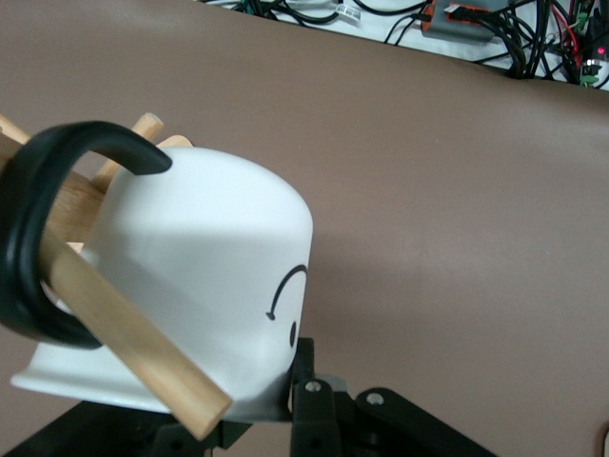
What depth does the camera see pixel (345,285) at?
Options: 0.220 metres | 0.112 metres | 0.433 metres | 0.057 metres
0.433 metres
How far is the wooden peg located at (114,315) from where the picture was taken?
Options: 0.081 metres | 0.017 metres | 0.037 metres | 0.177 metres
0.081 metres
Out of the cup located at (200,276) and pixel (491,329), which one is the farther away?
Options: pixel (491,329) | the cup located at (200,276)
pixel (491,329)
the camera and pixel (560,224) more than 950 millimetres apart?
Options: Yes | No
No
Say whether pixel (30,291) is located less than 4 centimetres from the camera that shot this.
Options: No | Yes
No
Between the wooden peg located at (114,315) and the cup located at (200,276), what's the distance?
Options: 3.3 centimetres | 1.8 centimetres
3.3 centimetres
